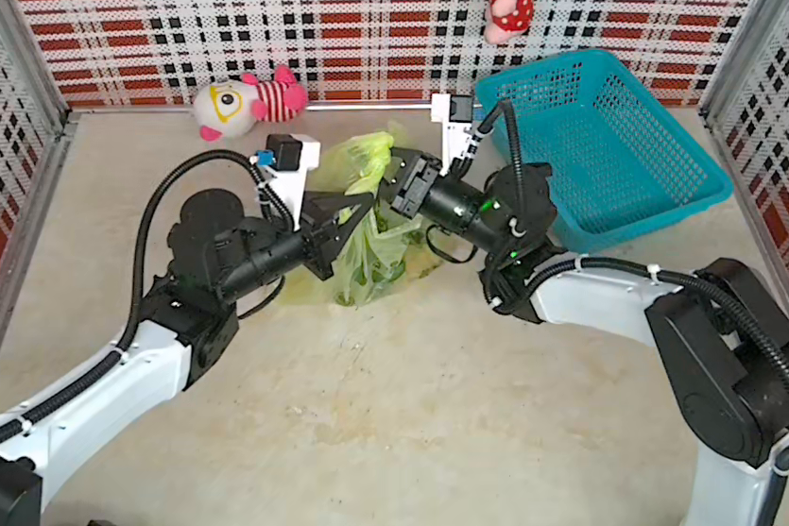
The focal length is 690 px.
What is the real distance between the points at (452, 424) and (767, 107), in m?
0.734
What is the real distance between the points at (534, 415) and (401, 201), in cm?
36.6
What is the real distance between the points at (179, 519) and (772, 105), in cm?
106.3
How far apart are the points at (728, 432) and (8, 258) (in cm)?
102.8
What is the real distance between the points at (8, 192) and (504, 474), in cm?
86.8
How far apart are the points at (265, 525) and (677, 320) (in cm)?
54.6
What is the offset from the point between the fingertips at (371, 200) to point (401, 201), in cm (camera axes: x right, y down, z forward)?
3.1, 0.0, -1.8
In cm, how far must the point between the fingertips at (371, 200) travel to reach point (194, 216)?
21.7
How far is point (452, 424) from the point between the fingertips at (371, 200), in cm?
33.4
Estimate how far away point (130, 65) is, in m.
1.216
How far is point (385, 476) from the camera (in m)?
0.838
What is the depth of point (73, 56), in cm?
118.6
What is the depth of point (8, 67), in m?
1.126
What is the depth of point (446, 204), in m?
0.757
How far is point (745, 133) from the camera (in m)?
1.191
